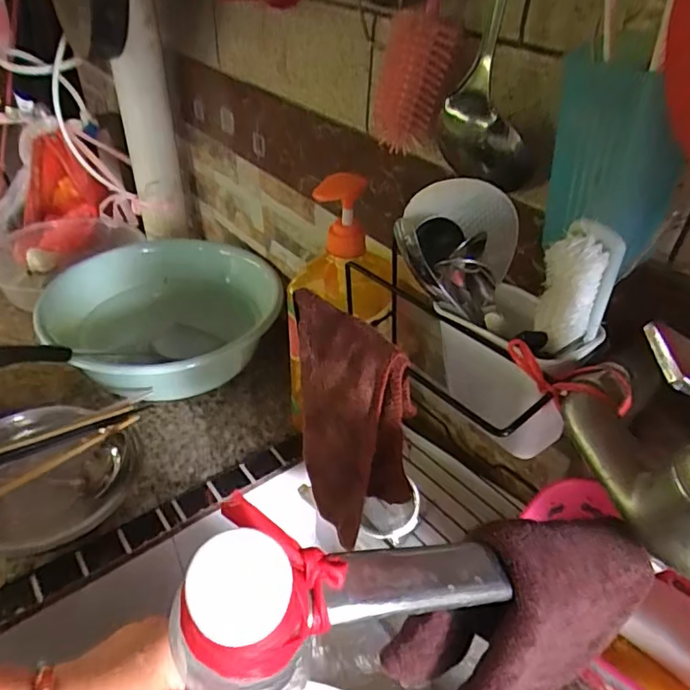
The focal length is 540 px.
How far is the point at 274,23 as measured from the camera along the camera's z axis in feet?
1.80

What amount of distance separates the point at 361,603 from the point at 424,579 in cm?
3.2

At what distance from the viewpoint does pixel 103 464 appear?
0.56 m

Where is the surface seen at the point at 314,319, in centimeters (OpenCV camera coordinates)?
(-2.2, -1.8, 39.2)

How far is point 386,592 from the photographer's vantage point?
0.709 ft

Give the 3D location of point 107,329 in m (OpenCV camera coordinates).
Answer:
(-0.351, -0.023, 0.801)

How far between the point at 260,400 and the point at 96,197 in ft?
1.92

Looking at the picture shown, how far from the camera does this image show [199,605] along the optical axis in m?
0.16

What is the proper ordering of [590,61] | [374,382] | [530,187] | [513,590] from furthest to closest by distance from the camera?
[530,187]
[374,382]
[590,61]
[513,590]

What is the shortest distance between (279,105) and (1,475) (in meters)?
0.49

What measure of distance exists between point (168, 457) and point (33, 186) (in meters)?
0.71

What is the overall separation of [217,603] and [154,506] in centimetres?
44.8

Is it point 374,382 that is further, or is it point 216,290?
point 216,290

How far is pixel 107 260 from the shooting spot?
81.4 cm

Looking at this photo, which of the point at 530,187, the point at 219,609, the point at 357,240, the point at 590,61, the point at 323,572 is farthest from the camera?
the point at 357,240

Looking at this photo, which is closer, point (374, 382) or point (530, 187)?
point (374, 382)

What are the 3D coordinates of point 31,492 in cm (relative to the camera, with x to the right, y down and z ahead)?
(-31.1, 14.6, 53.7)

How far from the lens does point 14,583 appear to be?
0.50m

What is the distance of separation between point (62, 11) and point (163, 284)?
35.5 centimetres

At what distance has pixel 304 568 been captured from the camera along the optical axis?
0.20 meters

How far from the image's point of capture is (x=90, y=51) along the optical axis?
0.69 meters

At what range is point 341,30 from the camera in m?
0.51
